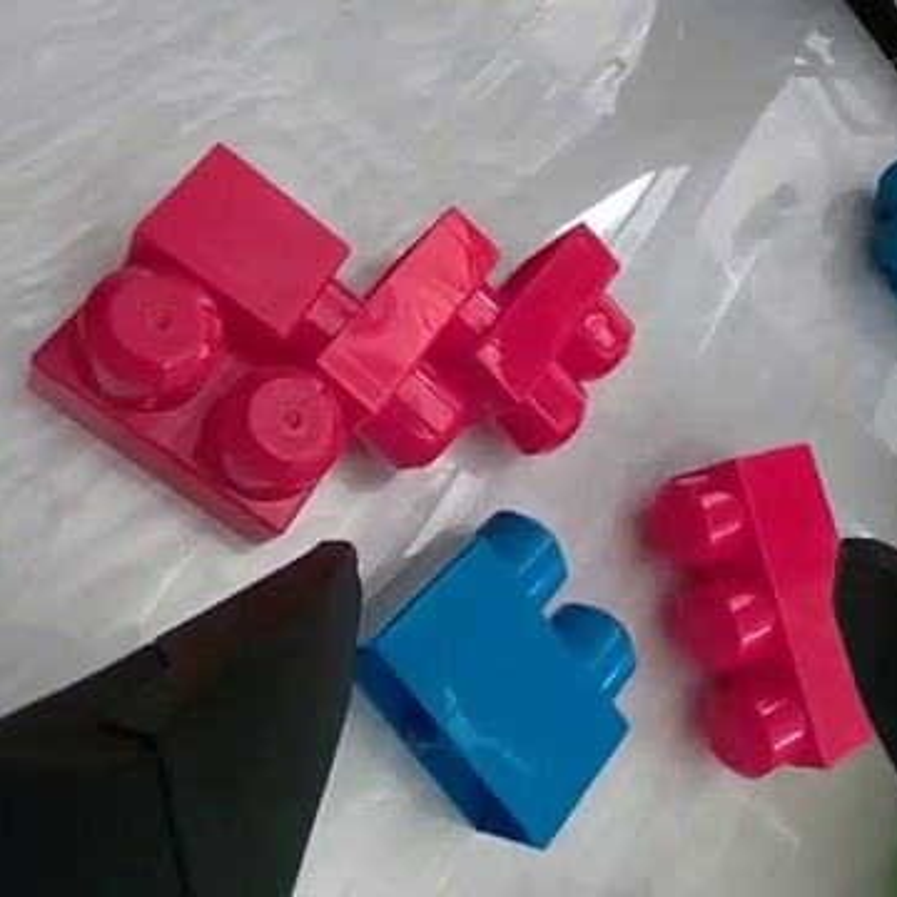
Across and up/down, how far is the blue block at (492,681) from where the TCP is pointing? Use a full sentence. Depth aside, aligning with the blue block at (492,681) needs a move of 2 centimeters left and 6 centimeters down.
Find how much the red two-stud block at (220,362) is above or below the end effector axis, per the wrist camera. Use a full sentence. The up/down move of the end effector in its own frame that lines it up with the red two-stud block at (220,362) is 1 centimeter up.
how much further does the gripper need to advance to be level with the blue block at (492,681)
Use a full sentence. The forward distance from the fingertips along the gripper's pointing direction to the blue block at (492,681) is 6 centimeters.
